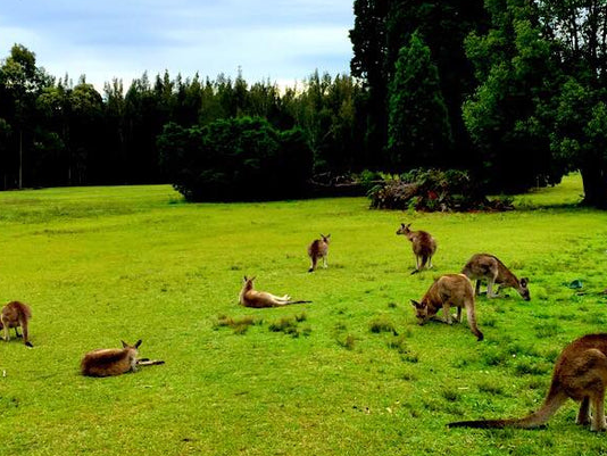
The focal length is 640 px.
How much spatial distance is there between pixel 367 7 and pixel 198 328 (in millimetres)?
35739

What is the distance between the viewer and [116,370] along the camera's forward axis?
7.75 meters

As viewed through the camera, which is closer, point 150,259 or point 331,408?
point 331,408

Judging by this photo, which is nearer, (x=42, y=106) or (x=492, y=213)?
(x=492, y=213)

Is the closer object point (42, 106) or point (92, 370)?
point (92, 370)

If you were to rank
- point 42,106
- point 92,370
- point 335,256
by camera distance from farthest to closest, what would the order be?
point 42,106 → point 335,256 → point 92,370

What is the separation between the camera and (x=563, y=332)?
28.7ft

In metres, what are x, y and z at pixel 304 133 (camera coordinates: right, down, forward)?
(0.05, -5.66, 38.81)

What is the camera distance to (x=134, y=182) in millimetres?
68680

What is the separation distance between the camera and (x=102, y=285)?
13.6 m

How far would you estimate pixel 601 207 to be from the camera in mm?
27078

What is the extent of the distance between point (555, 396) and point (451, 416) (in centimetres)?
105

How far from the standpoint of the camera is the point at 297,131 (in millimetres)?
38859

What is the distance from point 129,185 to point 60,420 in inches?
2283

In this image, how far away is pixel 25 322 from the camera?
30.7 feet

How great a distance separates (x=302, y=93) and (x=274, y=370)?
169 feet

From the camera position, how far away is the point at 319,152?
49.1m

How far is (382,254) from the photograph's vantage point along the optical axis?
16927 mm

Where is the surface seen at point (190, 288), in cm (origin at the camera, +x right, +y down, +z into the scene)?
(-232, 124, 1315)

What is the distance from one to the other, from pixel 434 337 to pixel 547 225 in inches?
579

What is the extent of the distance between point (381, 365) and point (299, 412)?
5.59 feet

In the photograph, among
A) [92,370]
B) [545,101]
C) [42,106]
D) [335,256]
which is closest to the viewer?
[92,370]

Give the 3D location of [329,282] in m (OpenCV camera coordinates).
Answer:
(0.53, 1.14, 13.27)
